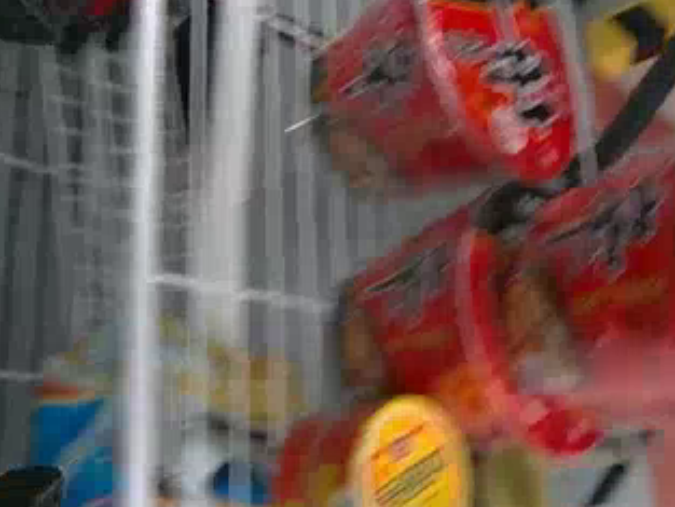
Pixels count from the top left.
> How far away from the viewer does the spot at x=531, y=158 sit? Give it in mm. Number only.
443
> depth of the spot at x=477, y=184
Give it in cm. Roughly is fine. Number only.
46
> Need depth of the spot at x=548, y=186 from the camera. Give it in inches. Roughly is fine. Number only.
17
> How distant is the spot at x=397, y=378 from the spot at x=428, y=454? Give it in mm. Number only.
40
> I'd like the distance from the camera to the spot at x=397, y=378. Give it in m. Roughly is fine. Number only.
0.41
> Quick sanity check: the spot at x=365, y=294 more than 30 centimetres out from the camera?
yes
